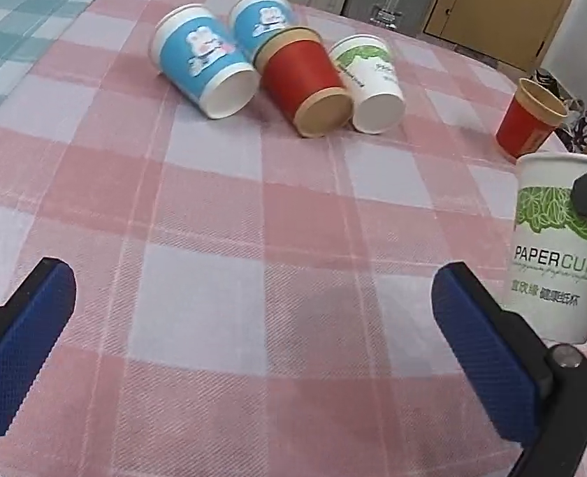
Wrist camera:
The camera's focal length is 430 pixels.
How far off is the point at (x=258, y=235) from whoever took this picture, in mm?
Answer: 291
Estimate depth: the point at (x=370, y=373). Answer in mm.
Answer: 251
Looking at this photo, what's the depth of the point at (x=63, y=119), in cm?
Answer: 29.3
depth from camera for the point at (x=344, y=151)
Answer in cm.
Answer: 38.8
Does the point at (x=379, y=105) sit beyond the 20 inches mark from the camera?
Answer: no
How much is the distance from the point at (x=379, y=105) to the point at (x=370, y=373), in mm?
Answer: 253
